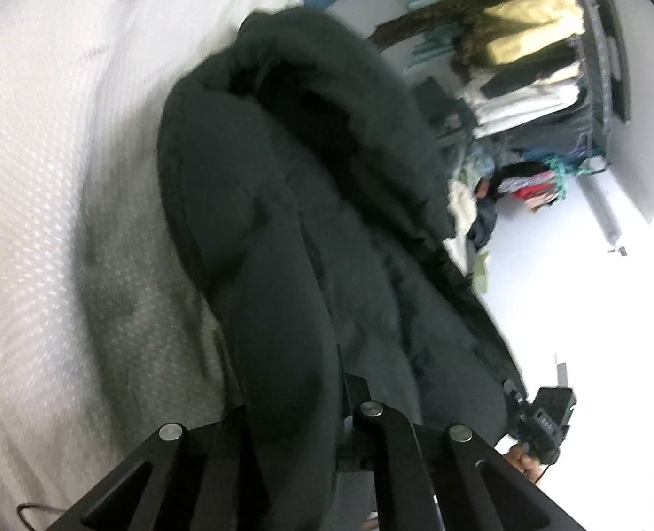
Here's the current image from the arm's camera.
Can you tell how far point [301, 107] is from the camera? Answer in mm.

about 247 mm

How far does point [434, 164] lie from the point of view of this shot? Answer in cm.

about 35.7 cm

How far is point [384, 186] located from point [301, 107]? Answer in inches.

about 5.1 in

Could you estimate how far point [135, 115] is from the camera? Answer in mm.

about 163 mm

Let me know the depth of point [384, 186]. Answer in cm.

about 31.8 cm

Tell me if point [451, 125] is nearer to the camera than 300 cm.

yes

